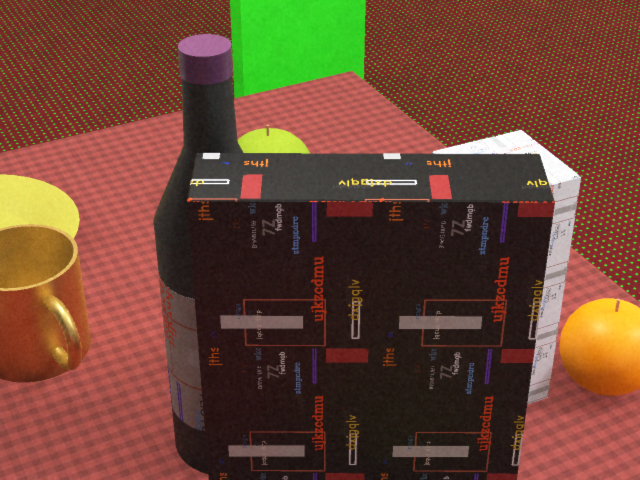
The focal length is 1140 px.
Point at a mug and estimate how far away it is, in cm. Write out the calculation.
Location: (40, 304)
Opposite edges: (45, 225), (45, 379)
Apparent size = 379 - 225 = 154 px
Physical size ≈ 11.8 cm
Depth = focal length · physical size / apparent size = 1140 · 11.8 / 154 = 87.4 cm
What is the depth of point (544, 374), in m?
0.822
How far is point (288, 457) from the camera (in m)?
0.678
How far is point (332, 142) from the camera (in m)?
1.155
